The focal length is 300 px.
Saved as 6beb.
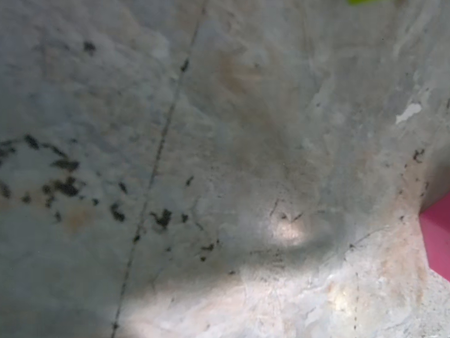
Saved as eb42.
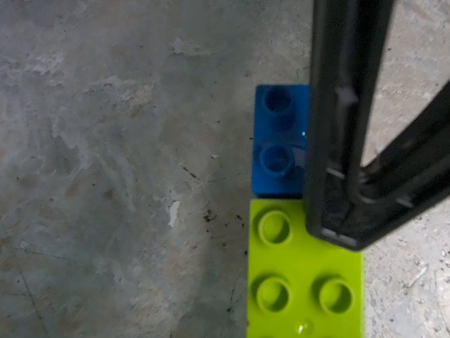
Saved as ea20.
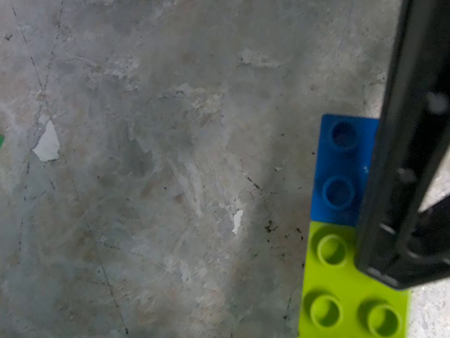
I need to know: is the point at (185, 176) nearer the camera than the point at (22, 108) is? yep
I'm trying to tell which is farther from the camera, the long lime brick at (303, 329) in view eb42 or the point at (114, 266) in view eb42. the point at (114, 266) in view eb42
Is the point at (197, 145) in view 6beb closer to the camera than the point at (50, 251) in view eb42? yep
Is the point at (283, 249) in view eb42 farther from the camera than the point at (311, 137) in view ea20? nope
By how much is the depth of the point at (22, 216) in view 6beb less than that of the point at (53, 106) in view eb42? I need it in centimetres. 9.9 centimeters
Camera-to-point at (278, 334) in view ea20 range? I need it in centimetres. 13.6 centimeters
